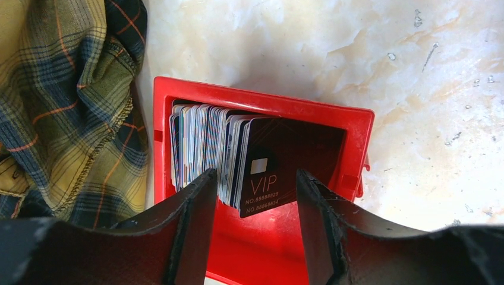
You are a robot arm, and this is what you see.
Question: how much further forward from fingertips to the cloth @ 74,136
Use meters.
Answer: around 0.063 meters

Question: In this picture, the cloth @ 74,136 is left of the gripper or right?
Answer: left

